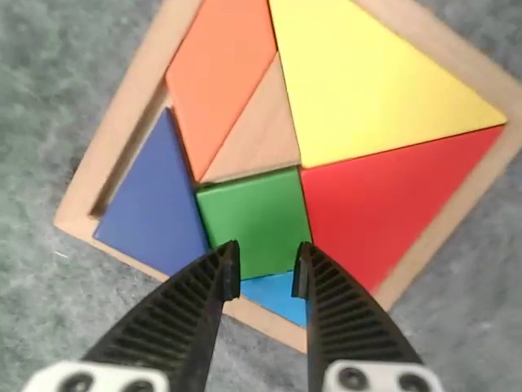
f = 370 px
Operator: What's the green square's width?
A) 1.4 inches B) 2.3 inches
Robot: A
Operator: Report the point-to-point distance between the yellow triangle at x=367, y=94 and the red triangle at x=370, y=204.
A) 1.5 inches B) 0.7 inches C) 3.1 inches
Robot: A
